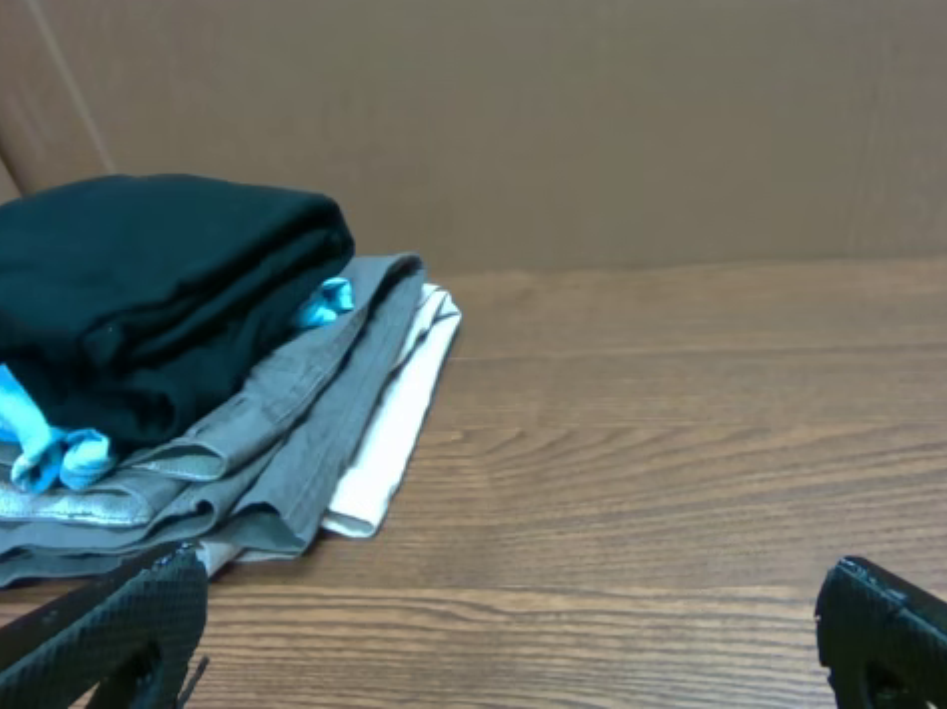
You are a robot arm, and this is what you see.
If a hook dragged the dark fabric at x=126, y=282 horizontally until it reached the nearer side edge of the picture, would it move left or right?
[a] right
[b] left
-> [b] left
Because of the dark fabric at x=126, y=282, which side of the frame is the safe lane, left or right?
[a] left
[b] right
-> [b] right
